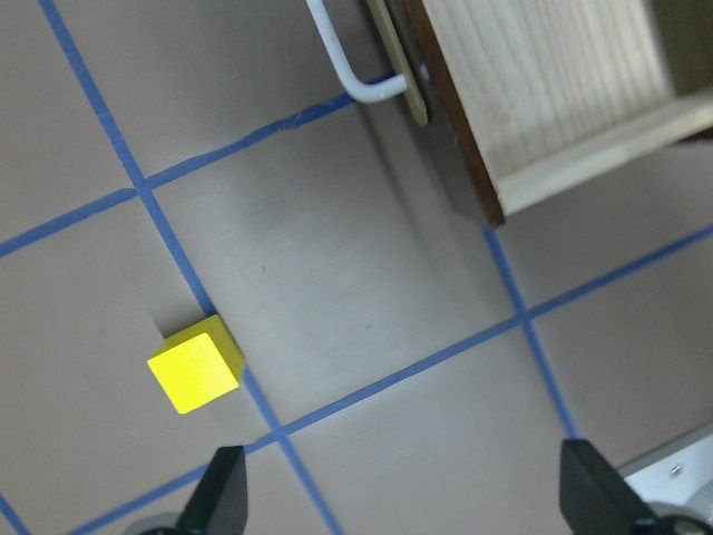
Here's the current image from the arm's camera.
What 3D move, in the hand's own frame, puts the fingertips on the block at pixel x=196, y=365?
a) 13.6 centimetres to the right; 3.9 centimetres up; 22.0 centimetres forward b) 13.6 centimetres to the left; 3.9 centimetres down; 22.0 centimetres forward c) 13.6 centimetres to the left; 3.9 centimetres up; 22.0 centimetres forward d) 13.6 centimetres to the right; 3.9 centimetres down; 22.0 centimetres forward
b)
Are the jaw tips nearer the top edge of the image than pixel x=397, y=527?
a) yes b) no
a)
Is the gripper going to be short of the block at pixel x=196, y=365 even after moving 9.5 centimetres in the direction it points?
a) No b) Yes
b)
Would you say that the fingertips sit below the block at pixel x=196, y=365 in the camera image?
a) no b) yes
b)
